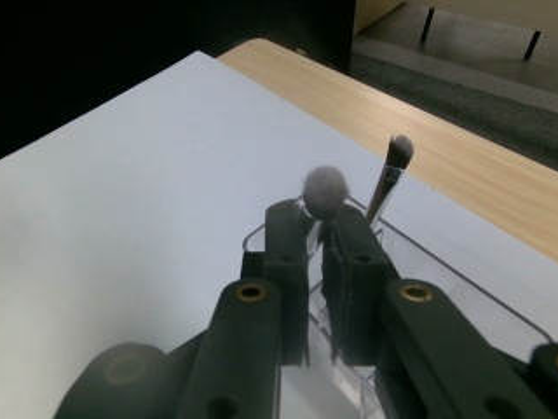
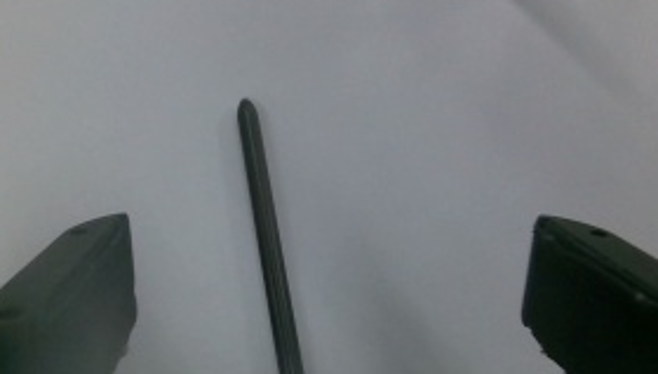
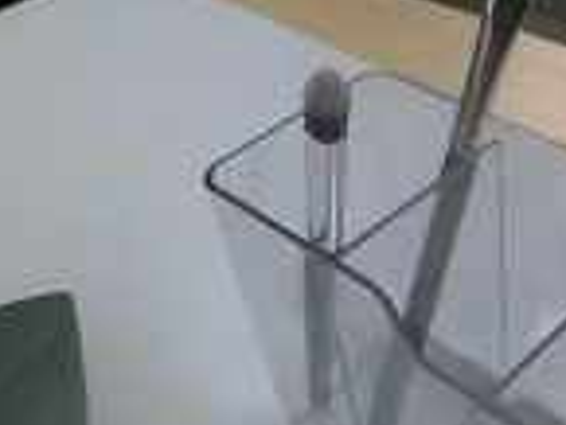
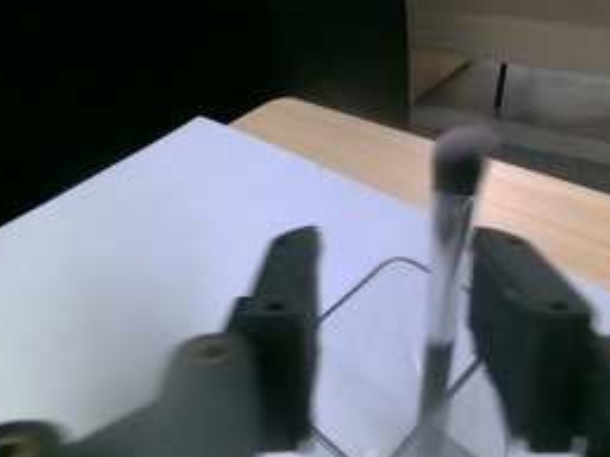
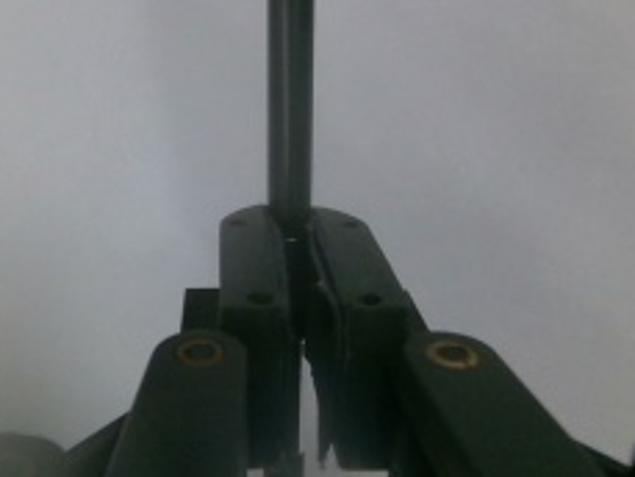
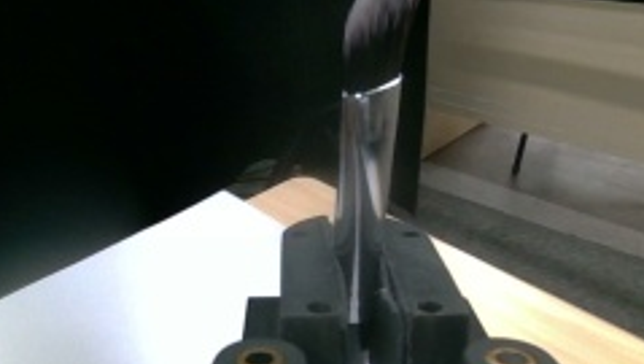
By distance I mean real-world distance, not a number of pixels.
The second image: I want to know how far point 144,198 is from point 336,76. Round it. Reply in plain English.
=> About 8 centimeters, straight-line.
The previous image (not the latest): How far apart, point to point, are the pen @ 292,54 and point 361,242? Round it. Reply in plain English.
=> approx 3 centimeters
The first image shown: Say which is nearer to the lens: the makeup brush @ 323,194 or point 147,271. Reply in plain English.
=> The makeup brush @ 323,194 is closest.
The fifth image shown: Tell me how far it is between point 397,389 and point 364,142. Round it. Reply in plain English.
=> roughly 10 centimeters
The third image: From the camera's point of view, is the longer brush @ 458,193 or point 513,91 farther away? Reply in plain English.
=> That's point 513,91.
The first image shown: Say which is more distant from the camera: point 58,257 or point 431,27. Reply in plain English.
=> I'd go with point 431,27.
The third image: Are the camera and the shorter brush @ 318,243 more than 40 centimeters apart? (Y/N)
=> N
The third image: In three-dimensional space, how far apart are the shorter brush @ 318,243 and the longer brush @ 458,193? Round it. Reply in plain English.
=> Just about 4 centimeters.
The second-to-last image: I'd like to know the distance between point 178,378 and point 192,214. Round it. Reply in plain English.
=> Around 10 centimeters.
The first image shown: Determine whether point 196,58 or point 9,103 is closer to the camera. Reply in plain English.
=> Point 196,58 is the nearer one.
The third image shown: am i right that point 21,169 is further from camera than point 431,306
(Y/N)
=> Y
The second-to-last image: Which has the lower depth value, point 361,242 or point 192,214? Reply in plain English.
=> I'd say point 361,242.
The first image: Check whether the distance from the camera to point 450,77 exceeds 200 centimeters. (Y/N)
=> N
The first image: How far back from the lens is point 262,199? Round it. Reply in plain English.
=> The camera is 34 centimeters from point 262,199.
